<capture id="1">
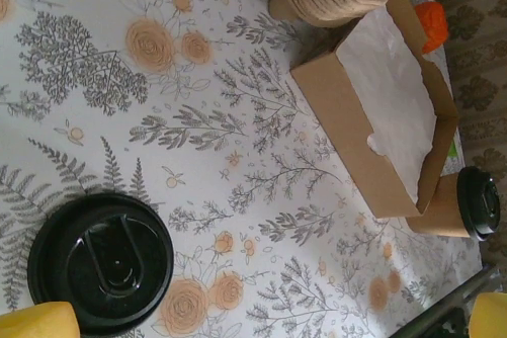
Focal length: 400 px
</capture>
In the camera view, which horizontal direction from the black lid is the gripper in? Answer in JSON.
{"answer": "right"}
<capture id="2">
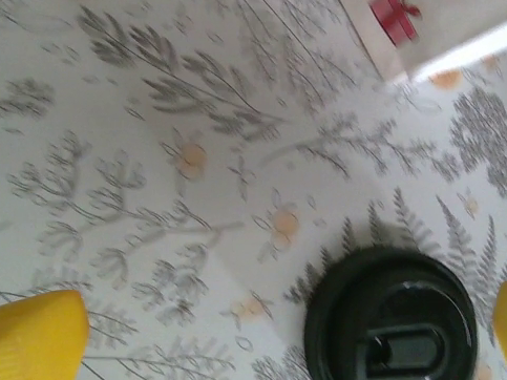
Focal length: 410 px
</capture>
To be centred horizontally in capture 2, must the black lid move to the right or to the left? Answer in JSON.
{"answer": "left"}
